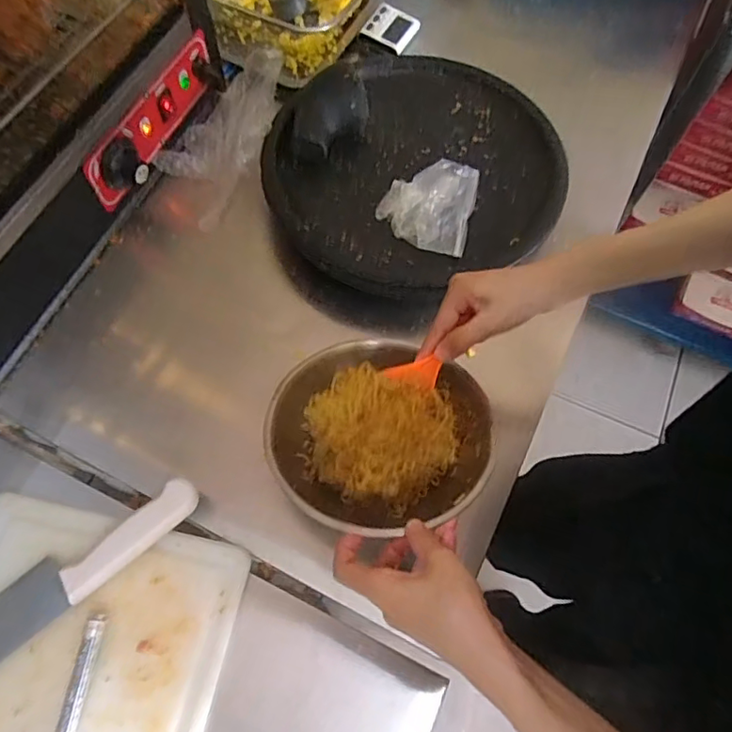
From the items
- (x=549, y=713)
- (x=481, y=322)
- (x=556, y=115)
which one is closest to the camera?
(x=549, y=713)

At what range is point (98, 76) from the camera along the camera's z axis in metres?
0.59

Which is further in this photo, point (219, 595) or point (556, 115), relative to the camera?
point (556, 115)

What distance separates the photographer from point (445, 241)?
0.60 meters

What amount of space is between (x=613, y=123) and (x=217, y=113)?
2.872 ft

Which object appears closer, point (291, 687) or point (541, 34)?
point (291, 687)

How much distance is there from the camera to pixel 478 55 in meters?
1.05

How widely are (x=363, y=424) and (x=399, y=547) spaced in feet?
0.32

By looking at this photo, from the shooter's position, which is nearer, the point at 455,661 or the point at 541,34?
the point at 455,661

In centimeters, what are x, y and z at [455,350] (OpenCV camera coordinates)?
(7.6, -1.3, 47.1)

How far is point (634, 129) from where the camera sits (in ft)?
3.91

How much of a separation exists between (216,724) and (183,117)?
634 millimetres

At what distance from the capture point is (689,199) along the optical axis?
132.0cm

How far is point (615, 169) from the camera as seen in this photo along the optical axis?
1291 mm

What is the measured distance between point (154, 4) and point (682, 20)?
0.89 m

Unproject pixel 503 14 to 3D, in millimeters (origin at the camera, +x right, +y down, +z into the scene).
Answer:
(240, -612, 976)

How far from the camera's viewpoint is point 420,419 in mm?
450

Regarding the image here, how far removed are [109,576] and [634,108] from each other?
4.068 ft

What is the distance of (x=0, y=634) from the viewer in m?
0.47

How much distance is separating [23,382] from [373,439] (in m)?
0.40

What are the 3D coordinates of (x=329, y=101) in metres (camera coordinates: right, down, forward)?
(-0.042, -0.305, 0.645)

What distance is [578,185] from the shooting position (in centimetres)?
134.4

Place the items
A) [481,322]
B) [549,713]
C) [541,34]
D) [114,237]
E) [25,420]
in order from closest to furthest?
[549,713], [481,322], [25,420], [114,237], [541,34]
